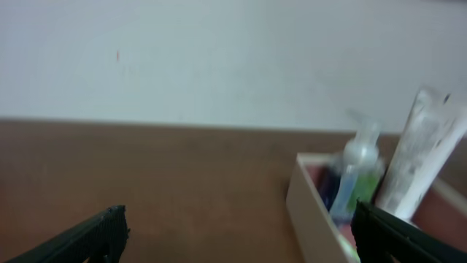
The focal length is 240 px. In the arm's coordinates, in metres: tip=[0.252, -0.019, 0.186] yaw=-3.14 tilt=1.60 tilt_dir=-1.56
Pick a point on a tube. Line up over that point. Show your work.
Tube: pixel (435, 128)
Where the gripper would land: below the image
Gap right in the image: about 0.245 m
Gap up in the image: about 0.188 m
Image right, in the arm's axes = (cos(yaw), sin(yaw)) = (cos(-3.14), sin(-3.14)) = (-1.000, -0.002)
Image up, in the arm's axes = (-sin(yaw), cos(yaw)) = (0.002, -1.000)
Move = gap right * image right + gap up * image up = 0.245 * (-1.000, -0.002) + 0.188 * (0.002, -1.000) = (-0.245, -0.188) m
Goal = tip + move = (0.252, -0.019) + (-0.245, -0.188) = (0.007, -0.207) m
Distance to move = sqrt((-0.245)^2 + (-0.188)^2) = 0.309 m
Already lined up (within 0.02 m)? 0.309 >= 0.02, so no
